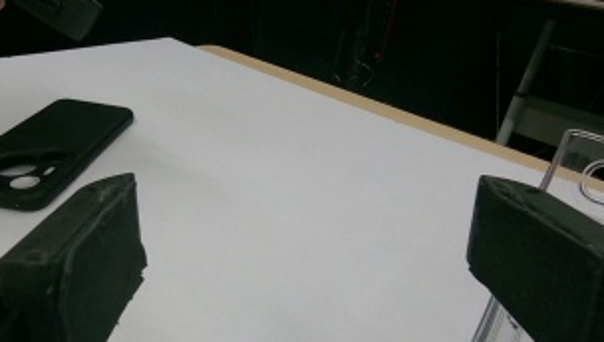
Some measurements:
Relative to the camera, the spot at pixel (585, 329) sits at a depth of 7 centimetres.
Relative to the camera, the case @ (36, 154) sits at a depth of 31 centimetres.
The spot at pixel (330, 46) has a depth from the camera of 171 centimetres.
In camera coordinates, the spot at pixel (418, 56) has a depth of 189 centimetres.
